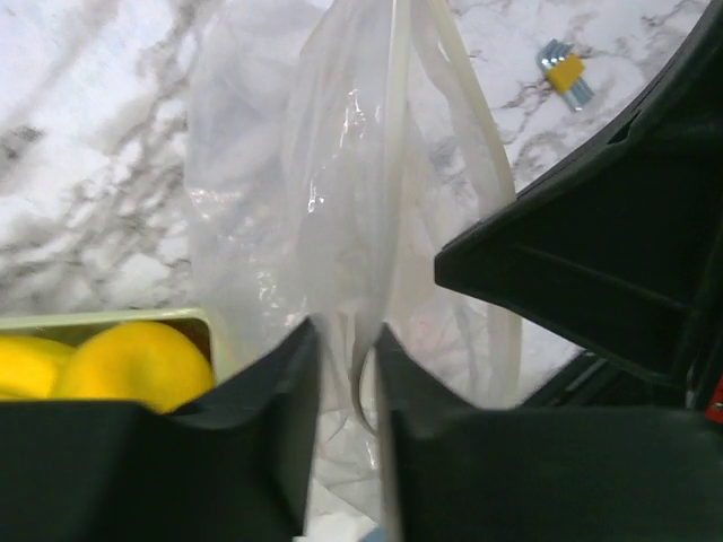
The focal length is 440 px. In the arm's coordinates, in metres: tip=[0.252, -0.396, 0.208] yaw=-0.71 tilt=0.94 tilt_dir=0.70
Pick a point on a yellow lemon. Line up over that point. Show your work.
Yellow lemon: pixel (144, 361)
Where the gripper would land: (304, 312)
Offset right in the image ~ -0.086 m
Offset up in the image ~ -0.020 m
Image right, in the arm's axes = (cos(yaw), sin(yaw)) = (cos(-0.71), sin(-0.71)) = (0.758, -0.652)
Image up, in the arm's axes = (-sin(yaw), cos(yaw)) = (0.652, 0.758)
Move = offset right * image right + offset up * image up = -0.086 * (0.758, -0.652) + (-0.020) * (0.652, 0.758) = (-0.078, 0.041) m
Target = tip + move = (0.252, -0.396) + (-0.078, 0.041) = (0.174, -0.355) m
Distance to move = sqrt((-0.078)**2 + 0.041**2) = 0.088 m
Lined up already (within 0.02 m)? 0.088 >= 0.02, so no
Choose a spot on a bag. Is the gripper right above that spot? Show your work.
Bag: pixel (310, 134)
Where the gripper would land: (304, 312)
Offset right in the image ~ 0.002 m
Offset up in the image ~ 0.127 m
Image right, in the arm's axes = (cos(yaw), sin(yaw)) = (cos(-0.71), sin(-0.71)) = (0.758, -0.652)
Image up, in the arm's axes = (-sin(yaw), cos(yaw)) = (0.652, 0.758)
Move = offset right * image right + offset up * image up = 0.002 * (0.758, -0.652) + 0.127 * (0.652, 0.758) = (0.084, 0.095) m
Target = tip + move = (0.252, -0.396) + (0.084, 0.095) = (0.336, -0.301) m
Distance to move = sqrt(0.084**2 + 0.095**2) = 0.127 m
Lined up (within 0.02 m)? 0.127 >= 0.02, so no
